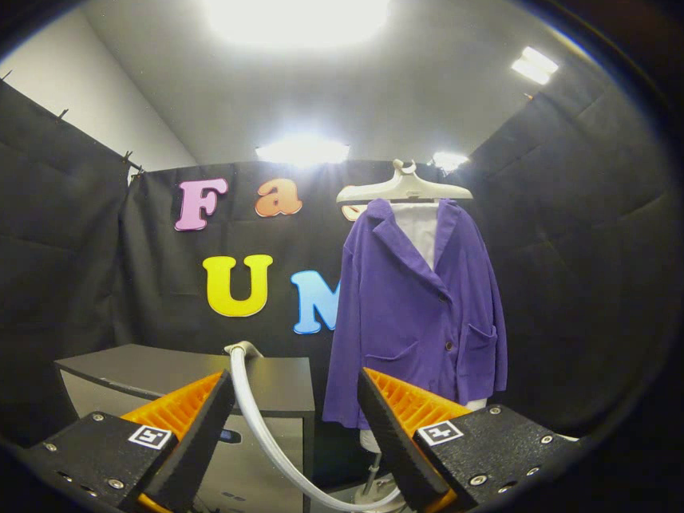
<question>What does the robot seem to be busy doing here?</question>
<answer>It seems to be handling a garment steamer hose near hanging clothes, perhaps to steam them.</answer>
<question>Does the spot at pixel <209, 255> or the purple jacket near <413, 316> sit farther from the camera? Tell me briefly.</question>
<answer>The spot at pixel <209, 255> is the more distant one.</answer>
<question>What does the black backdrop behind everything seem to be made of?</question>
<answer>It seems to be made of fabric.</answer>
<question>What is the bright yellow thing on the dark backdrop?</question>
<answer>A letter U</answer>
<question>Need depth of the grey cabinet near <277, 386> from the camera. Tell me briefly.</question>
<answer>Looks like 16.4 inches.</answer>
